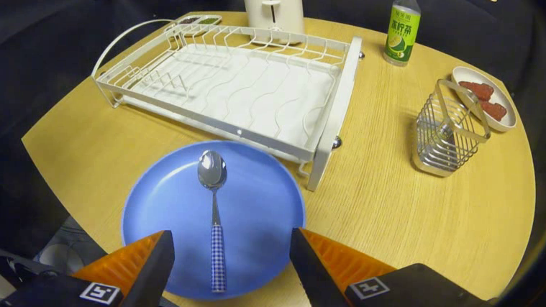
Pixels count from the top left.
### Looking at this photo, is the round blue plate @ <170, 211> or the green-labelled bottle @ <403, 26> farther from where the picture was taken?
green-labelled bottle

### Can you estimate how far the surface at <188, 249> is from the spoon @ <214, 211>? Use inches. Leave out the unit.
2.3

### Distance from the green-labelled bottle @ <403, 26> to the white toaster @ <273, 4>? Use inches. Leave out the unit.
10.4

